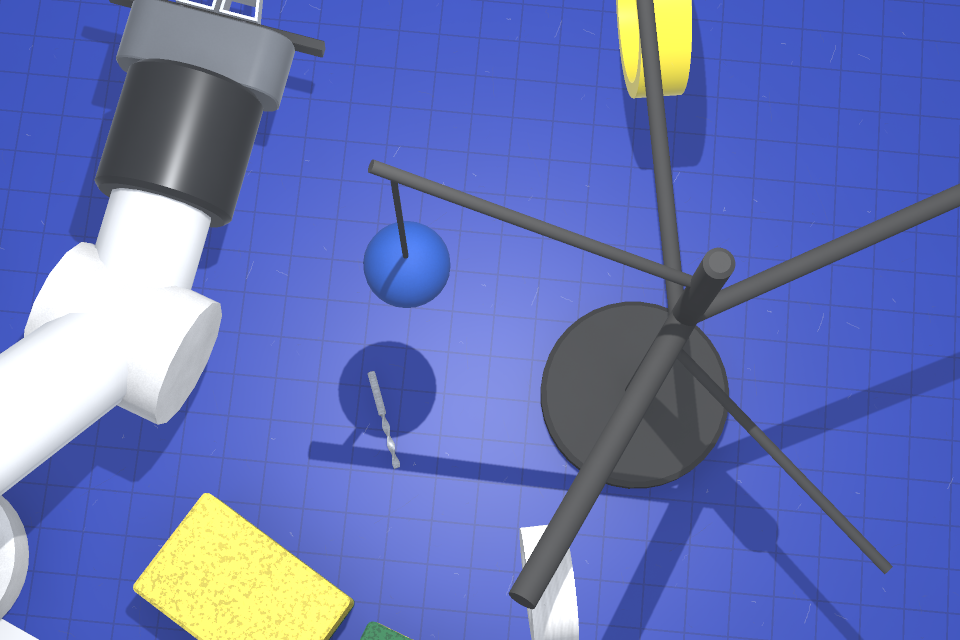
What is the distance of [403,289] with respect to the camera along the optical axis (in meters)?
0.680

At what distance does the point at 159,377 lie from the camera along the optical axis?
755 mm

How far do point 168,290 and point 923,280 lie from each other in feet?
1.431

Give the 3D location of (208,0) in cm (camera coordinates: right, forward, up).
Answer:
(-16.6, 92.9, 19.5)

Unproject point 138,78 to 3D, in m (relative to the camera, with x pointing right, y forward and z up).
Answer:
(-0.176, 0.785, 0.125)

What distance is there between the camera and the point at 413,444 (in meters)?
0.872

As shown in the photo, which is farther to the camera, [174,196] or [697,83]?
[697,83]

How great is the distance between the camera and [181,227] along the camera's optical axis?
30.74 inches

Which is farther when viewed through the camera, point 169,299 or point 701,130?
point 701,130

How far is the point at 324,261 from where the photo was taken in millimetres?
895

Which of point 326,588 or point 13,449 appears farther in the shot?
point 326,588

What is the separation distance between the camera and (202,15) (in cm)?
80.0

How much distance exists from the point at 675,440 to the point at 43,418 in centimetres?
34.8

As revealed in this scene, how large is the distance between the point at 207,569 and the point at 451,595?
13.7 centimetres

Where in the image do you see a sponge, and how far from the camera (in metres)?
[238, 582], 0.817 metres

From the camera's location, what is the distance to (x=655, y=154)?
694 mm

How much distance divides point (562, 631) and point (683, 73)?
27.6 centimetres

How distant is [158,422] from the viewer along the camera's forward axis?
2.562ft
